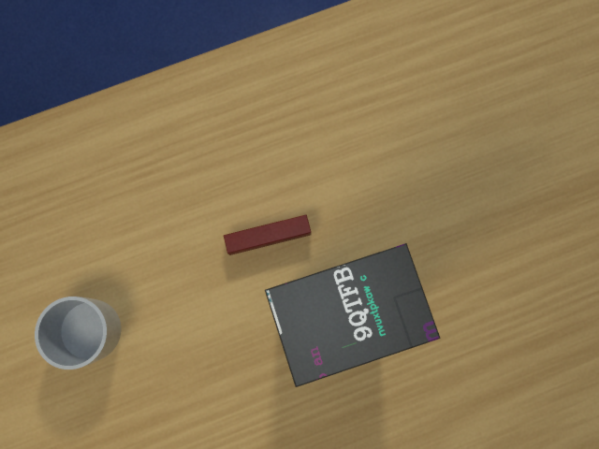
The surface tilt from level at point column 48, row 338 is 88°.
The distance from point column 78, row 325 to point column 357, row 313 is 33.6 cm.
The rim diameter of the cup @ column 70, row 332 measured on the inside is 5.6 cm.
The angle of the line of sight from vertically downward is 8°.
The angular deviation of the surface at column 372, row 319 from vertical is 90°.
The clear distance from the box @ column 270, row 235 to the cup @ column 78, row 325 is 11.8 cm.
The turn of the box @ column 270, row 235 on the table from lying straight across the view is 14°.
